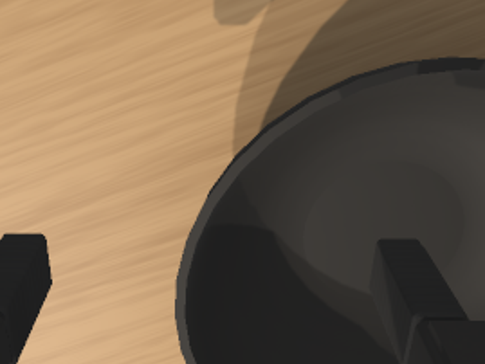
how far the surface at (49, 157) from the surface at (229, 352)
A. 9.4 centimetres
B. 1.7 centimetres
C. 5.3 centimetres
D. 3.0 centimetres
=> A
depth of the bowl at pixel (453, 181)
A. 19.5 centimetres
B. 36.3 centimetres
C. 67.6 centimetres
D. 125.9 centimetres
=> A
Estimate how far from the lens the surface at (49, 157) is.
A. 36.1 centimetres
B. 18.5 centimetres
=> B
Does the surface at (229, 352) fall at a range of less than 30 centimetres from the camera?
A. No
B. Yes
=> B
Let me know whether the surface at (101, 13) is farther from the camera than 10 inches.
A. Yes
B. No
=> B
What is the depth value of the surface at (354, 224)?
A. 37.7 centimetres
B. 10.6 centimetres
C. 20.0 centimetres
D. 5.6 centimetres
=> C
